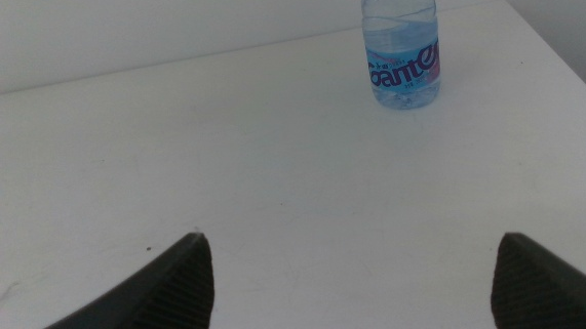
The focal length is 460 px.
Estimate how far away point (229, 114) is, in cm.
48.7
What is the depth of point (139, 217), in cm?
37.7
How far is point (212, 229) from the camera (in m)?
0.351
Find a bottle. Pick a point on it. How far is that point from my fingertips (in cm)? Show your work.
Where the fingertips would meet: at (354, 267), depth ~ 11.9 cm
Bottle: at (400, 21), depth ~ 37.8 cm
Ahead = object depth - fingertip depth = 37.8 - 11.9 = 25.9 cm
Right of the fingertips ~ 5.2 cm
Down from the fingertips ~ -13.2 cm
Straight-line distance = sqrt(ahead**2 + right**2 + down**2) = sqrt(25.9**2 + 5.2**2 + (-13.2)**2) = 29.5 cm
